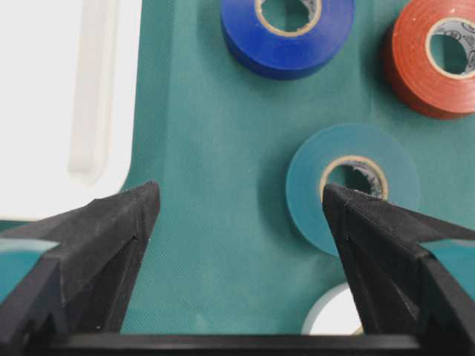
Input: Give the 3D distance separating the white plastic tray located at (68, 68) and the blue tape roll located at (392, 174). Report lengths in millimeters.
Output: 189
